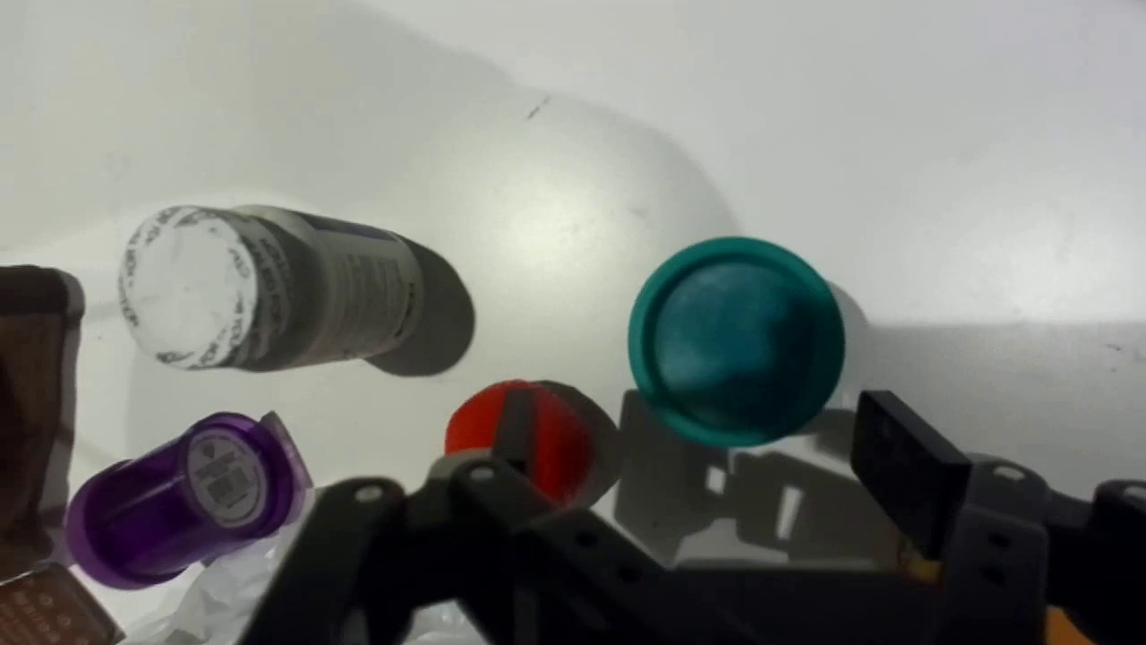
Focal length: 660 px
**Tell me if the teal-lidded cup is wider than 3 cm.**
yes

**What's the z-distance of the teal-lidded cup from the camera (cm)?**
15.8 cm

